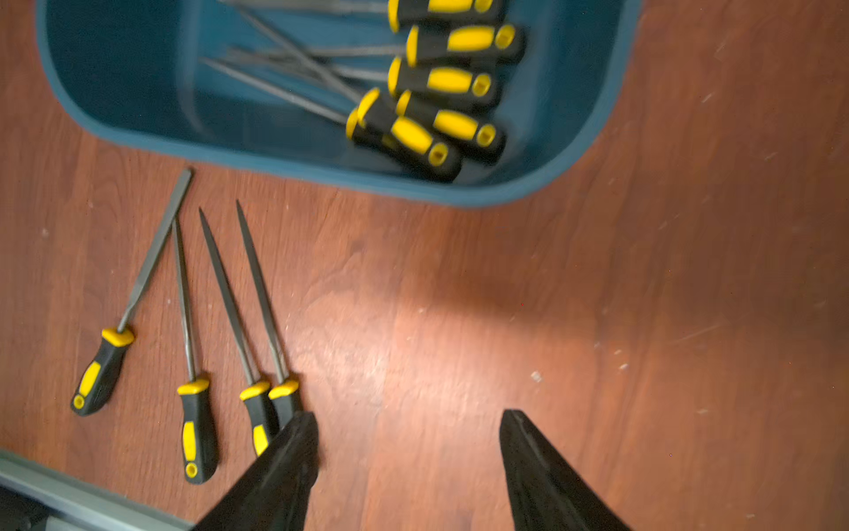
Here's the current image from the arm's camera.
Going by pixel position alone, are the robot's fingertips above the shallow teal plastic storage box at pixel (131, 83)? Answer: No.
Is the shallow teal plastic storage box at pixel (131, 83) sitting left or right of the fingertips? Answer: From what I can see, left.
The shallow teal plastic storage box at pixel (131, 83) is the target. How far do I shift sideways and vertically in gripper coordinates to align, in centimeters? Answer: The sideways and vertical offset from the gripper's axis to the shallow teal plastic storage box at pixel (131, 83) is 15.9 centimeters left and 9.7 centimeters up.
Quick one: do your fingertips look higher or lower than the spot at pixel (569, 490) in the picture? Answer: In the picture, the fingertips appear higher than the spot at pixel (569, 490).
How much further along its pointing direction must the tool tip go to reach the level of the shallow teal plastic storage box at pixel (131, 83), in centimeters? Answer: The shallow teal plastic storage box at pixel (131, 83) is 12.6 centimeters ahead.
